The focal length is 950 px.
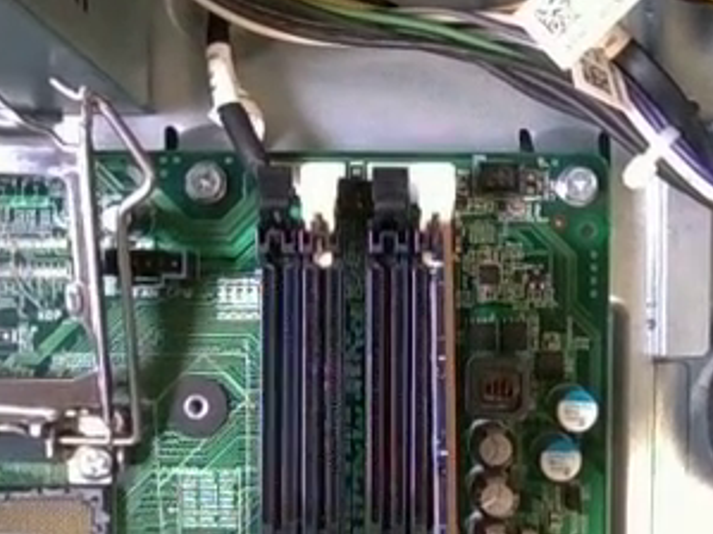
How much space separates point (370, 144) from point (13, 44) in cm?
7.4

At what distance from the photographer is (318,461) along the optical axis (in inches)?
6.69

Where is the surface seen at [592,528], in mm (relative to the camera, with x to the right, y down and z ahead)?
(47, 52, 183)

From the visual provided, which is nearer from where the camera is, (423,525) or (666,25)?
(423,525)

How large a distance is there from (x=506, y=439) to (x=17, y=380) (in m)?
0.093

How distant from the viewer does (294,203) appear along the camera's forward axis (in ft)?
0.569

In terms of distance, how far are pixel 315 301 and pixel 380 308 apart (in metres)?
0.012

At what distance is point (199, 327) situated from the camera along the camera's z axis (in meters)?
0.185

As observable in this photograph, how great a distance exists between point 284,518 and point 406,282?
0.048 m

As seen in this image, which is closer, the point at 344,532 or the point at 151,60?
the point at 344,532

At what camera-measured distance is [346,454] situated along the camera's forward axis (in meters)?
0.170

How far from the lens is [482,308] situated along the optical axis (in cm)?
18.4

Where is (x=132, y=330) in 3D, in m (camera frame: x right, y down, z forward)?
(-0.043, 0.012, 0.181)

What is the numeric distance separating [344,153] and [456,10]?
3.5 cm

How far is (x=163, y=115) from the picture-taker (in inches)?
7.73

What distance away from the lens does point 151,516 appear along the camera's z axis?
18.4cm

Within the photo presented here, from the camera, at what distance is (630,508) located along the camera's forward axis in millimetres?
192

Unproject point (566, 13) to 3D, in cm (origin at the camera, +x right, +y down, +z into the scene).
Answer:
(3.5, -4.2, 15.8)

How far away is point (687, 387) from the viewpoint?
0.636 ft
